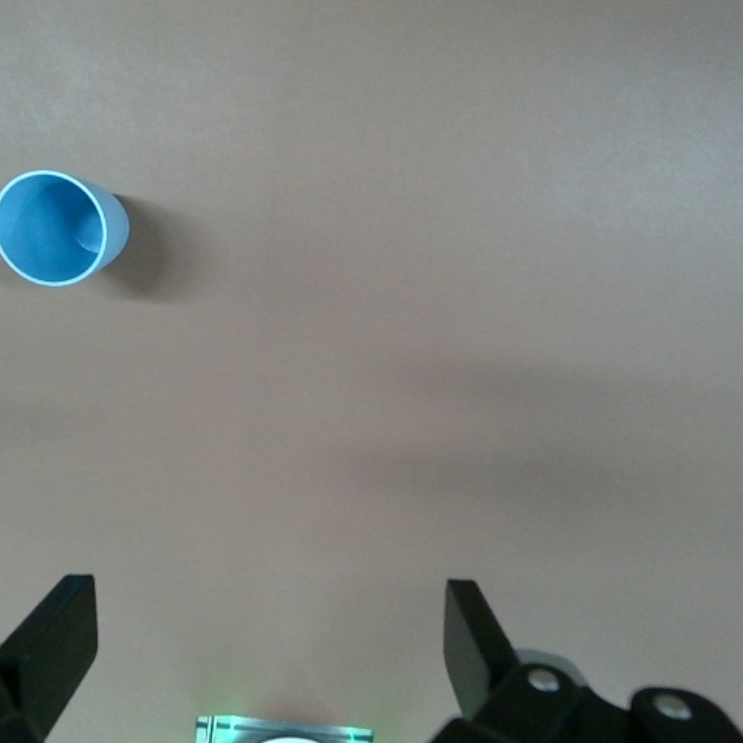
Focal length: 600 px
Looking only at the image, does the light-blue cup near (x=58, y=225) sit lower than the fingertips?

No.

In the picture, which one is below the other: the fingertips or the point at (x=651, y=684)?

The point at (x=651, y=684) appears below the fingertips in the picture.

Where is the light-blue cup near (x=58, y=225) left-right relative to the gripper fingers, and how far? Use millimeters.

Looks like 197 mm to the left.

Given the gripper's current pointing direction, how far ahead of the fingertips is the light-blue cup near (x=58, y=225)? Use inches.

Something like 13.7 in.

